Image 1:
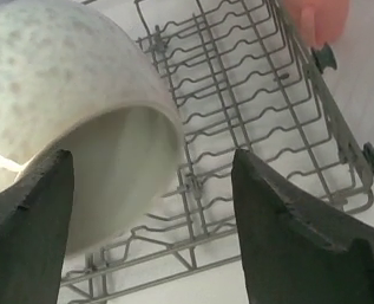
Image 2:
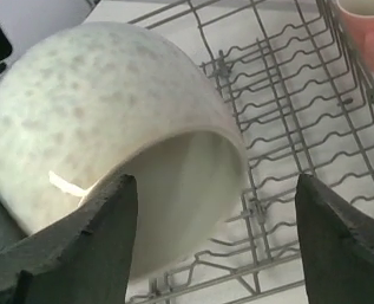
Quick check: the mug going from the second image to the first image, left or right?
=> left
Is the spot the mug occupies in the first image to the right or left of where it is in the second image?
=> left
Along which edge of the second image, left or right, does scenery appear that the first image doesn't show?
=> left
